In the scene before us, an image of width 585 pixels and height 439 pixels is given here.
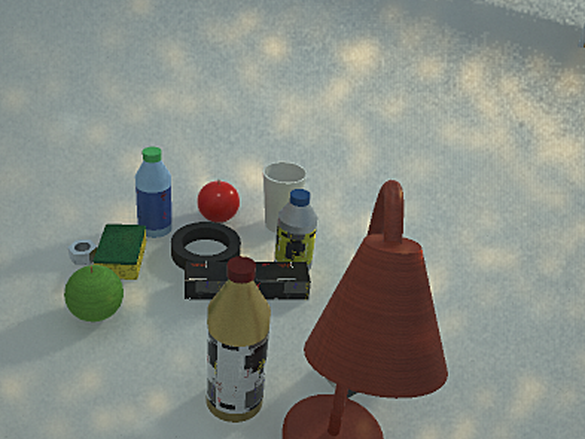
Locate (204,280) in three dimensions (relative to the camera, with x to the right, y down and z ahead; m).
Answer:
(-0.126, 0.087, 0.885)

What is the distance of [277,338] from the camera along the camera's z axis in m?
0.853

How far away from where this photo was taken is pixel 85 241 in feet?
3.151

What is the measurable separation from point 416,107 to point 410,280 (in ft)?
3.999

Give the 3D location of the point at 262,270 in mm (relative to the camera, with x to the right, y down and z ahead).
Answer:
(-44, 75, 918)

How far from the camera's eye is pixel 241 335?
2.144ft

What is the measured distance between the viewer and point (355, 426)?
0.721 metres

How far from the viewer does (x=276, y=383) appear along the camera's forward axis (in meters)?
0.786

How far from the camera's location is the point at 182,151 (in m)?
1.285

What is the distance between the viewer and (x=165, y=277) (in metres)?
0.938

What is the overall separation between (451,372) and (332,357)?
45.2 centimetres

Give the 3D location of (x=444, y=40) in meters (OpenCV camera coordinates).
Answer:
(0.492, -0.582, 2.073)

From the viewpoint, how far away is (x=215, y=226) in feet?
3.349

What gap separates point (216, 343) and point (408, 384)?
0.296 meters

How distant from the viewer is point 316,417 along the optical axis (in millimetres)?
726
